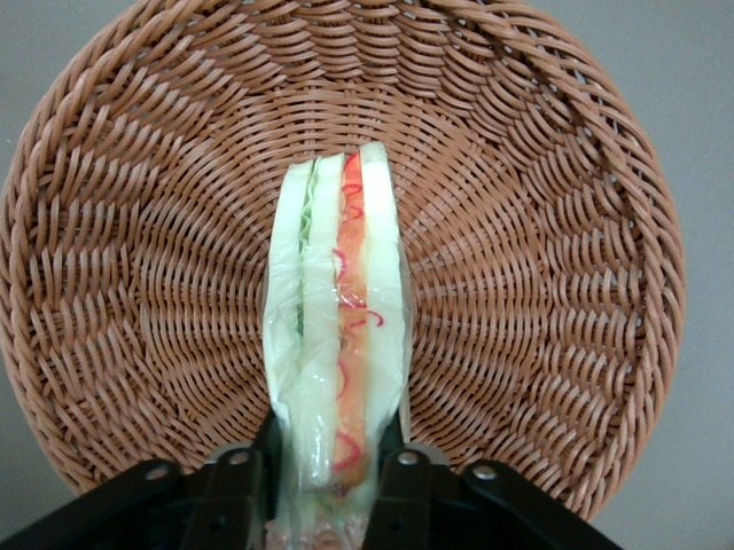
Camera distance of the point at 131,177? ~214 mm
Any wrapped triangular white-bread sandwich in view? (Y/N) Y
